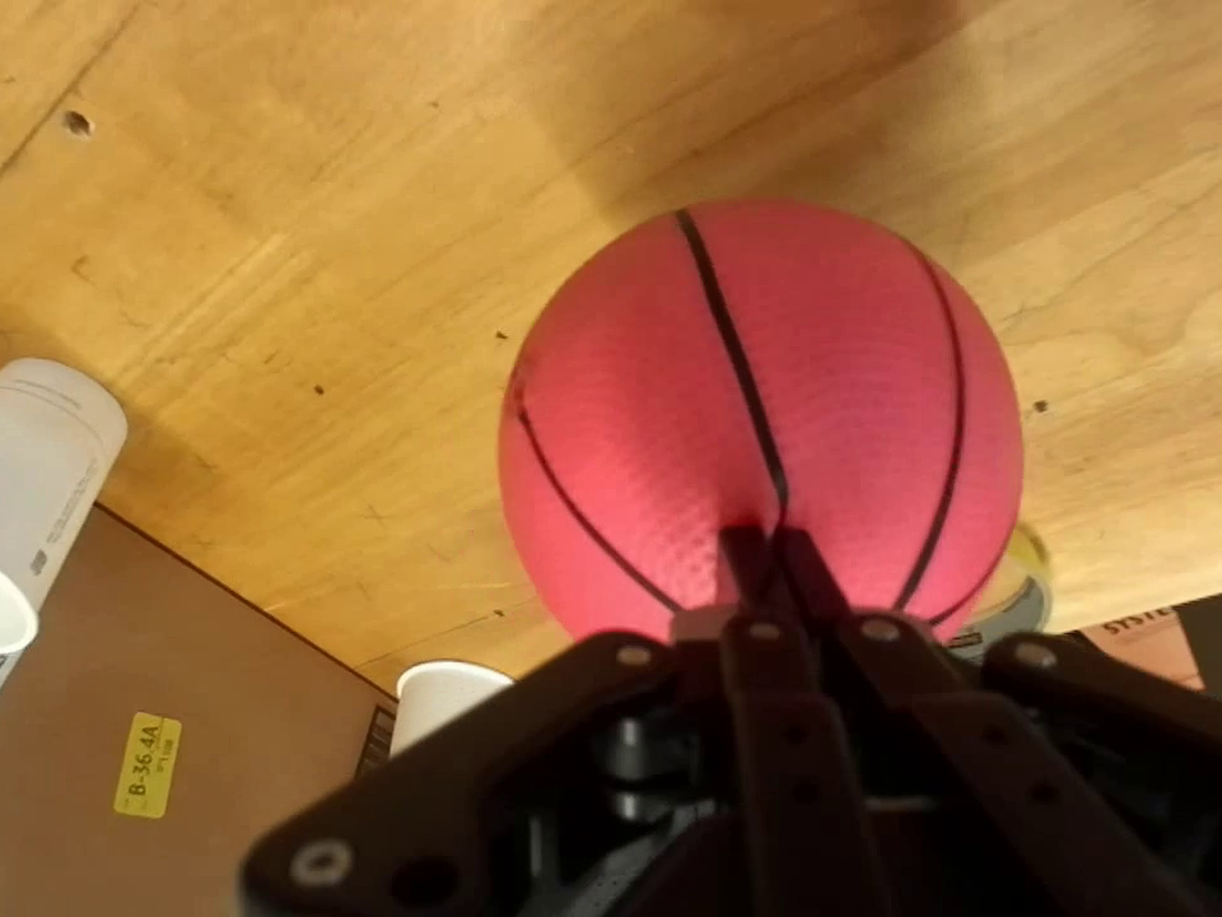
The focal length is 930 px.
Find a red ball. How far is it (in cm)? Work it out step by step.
Location: (763, 383)
Opposite edges: (502, 423), (1018, 415)
Size in the image = √((1018 − 502)² + (423 − 415)²) = 516 px
Real size ≈ 10.1 cm
Distance = focal length × real size ÷ size in the image = 930 × 10.1 ÷ 516 = 18.2 cm
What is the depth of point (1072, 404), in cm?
35.7
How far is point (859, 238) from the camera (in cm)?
18.4
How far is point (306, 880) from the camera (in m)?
0.083
